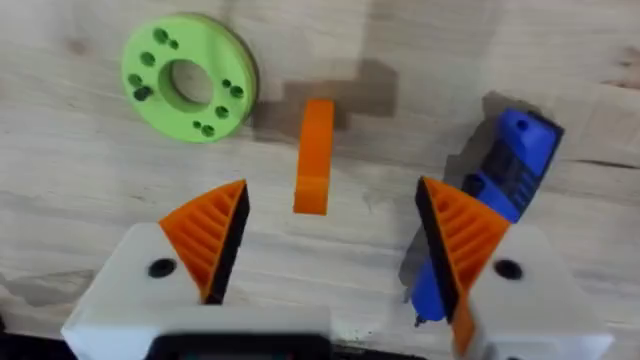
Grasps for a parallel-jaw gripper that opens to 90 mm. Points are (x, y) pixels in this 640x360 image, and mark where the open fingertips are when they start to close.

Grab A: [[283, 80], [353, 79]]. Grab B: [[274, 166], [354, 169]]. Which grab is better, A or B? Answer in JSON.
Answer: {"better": "B", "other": "misses"}

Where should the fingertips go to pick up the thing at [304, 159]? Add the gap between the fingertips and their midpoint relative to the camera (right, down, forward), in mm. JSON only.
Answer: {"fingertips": [[281, 157], [347, 159]], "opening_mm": 41, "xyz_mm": [-6, -10, 228]}

